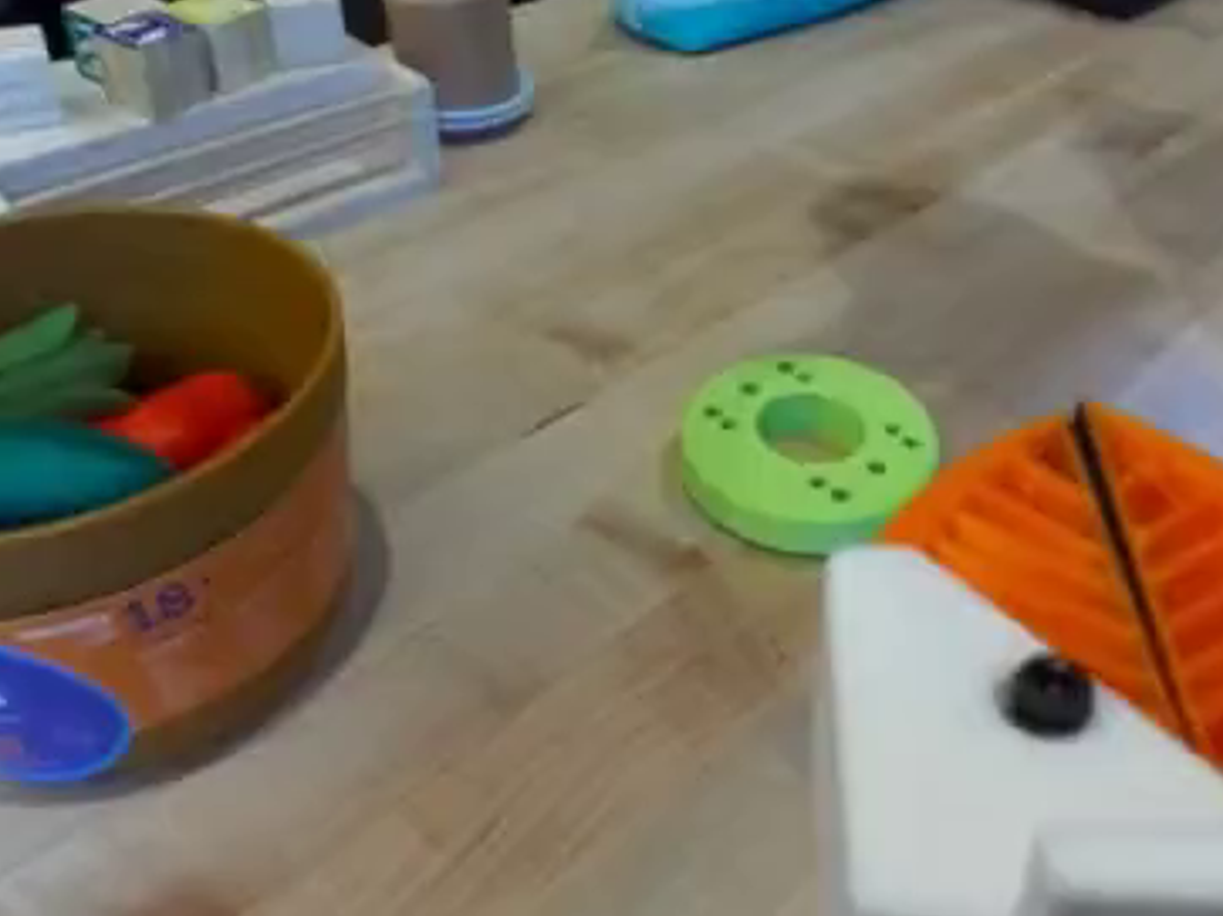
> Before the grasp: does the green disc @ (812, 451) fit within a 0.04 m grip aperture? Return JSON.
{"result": false}
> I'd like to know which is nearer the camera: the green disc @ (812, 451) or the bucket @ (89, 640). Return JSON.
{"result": "bucket"}
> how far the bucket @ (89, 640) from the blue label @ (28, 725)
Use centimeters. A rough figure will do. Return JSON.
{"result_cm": 3}
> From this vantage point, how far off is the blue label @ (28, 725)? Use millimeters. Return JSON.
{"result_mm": 286}
